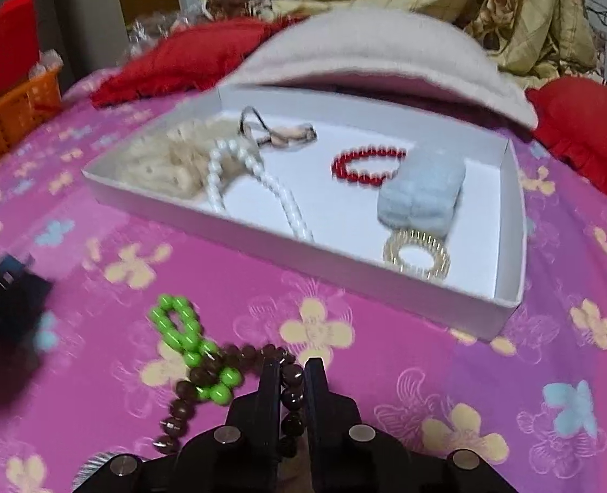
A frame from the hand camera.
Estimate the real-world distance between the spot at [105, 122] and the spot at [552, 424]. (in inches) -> ~24.5 in
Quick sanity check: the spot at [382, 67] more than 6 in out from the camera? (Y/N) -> Y
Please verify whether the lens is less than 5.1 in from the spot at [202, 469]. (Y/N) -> Y
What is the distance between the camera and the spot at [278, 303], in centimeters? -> It's about 17.9 cm away.
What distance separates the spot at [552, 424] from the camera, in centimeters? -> Looks like 11.5 cm.
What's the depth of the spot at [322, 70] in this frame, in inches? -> 15.2 in from the camera.
